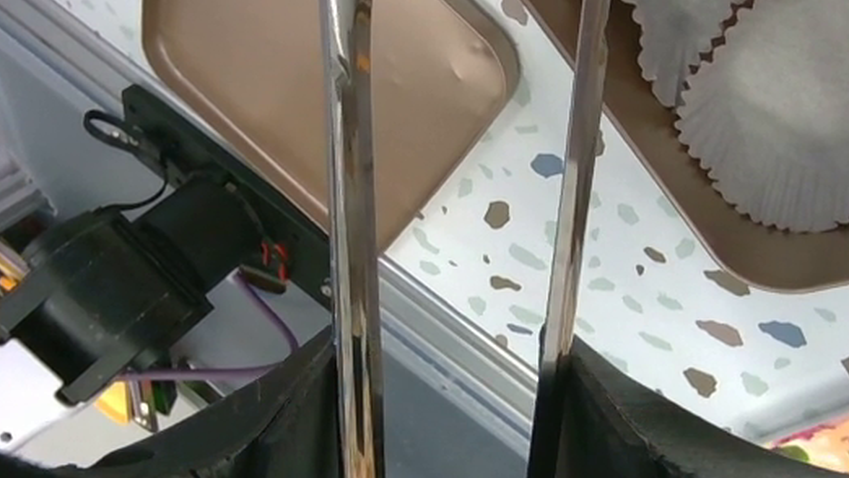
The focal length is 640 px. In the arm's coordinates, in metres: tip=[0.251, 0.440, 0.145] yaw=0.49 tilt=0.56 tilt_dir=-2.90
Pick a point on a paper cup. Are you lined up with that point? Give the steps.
Paper cup: pixel (783, 116)
Where the gripper would land: (640, 95)
Gap right in the picture ~ 0.048 m
Gap up in the picture ~ 0.006 m (measured in the arm's xy plane; from this camera angle, the point appears below the landing spot)
Picture right, in the arm's axes = (cos(yaw), sin(yaw)) = (cos(0.49), sin(0.49)) = (0.882, 0.471)
Picture up, in the arm's axes = (-sin(yaw), cos(yaw)) = (-0.471, 0.882)
Move = gap right * picture right + gap up * picture up = 0.048 * (0.882, 0.471) + 0.006 * (-0.471, 0.882) = (0.040, 0.028) m
Goal = tip + move = (0.251, 0.440) + (0.040, 0.028) = (0.291, 0.468) m
Distance to move = sqrt(0.040**2 + 0.028**2) = 0.049 m
Lined up (within 0.02 m)? 0.049 >= 0.02, so no
